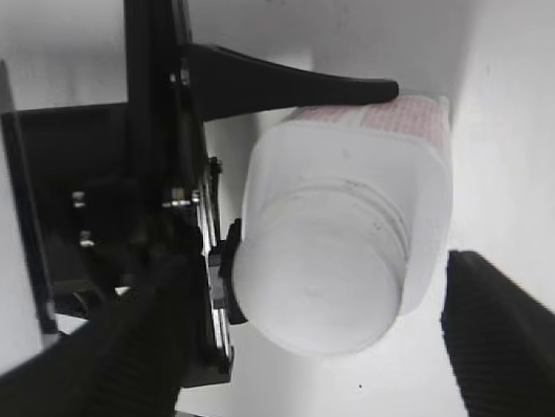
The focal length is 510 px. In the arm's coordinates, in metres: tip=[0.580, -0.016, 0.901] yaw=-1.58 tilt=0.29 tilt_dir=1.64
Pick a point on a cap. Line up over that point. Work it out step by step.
Cap: at (316, 280)
Spot straight below the gripper: (319, 290)
Offset right in the picture: about 0.001 m
Offset up in the picture: about 0.009 m
Picture right, in the arm's axes = (cos(yaw), sin(yaw)) = (cos(-1.58), sin(-1.58)) = (-0.009, -1.000)
Picture up, in the arm's axes = (-sin(yaw), cos(yaw)) = (1.000, -0.009)
Move = offset right * picture right + offset up * picture up = 0.001 * (-0.009, -1.000) + 0.009 * (1.000, -0.009) = (0.009, -0.001) m
Goal = tip + move = (0.580, -0.016) + (0.009, -0.001) = (0.589, -0.017) m
Distance to move = sqrt(0.009^2 + (-0.001)^2) = 0.009 m
Lined up already (within 0.02 m)? 0.009 < 0.02, so yes
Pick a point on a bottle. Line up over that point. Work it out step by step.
Bottle: at (407, 159)
Spot straight below the gripper: (319, 290)
Offset right in the picture: about 0.016 m
Offset up in the picture: about 0.025 m
Picture right, in the arm's axes = (cos(yaw), sin(yaw)) = (cos(-1.58), sin(-1.58)) = (-0.009, -1.000)
Picture up, in the arm's axes = (-sin(yaw), cos(yaw)) = (1.000, -0.009)
Move = offset right * picture right + offset up * picture up = 0.016 * (-0.009, -1.000) + 0.025 * (1.000, -0.009) = (0.025, -0.016) m
Goal = tip + move = (0.580, -0.016) + (0.025, -0.016) = (0.605, -0.032) m
Distance to move = sqrt(0.025^2 + (-0.016)^2) = 0.030 m
Lined up already (within 0.02 m)? 0.030 >= 0.02, so no
